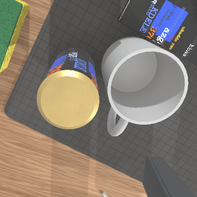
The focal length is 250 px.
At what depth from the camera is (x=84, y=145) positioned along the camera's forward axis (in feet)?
1.22

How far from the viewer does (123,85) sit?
339 mm

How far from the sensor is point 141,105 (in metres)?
0.29

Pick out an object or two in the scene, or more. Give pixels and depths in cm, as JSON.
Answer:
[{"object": "mug", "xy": [141, 83], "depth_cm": 33.9}, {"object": "can", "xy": [69, 90], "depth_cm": 20.2}]

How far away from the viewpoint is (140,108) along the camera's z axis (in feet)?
0.94

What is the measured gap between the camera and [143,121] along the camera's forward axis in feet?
0.83

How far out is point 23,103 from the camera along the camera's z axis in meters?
0.34

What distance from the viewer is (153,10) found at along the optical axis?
11.50 inches

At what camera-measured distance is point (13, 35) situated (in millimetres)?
284
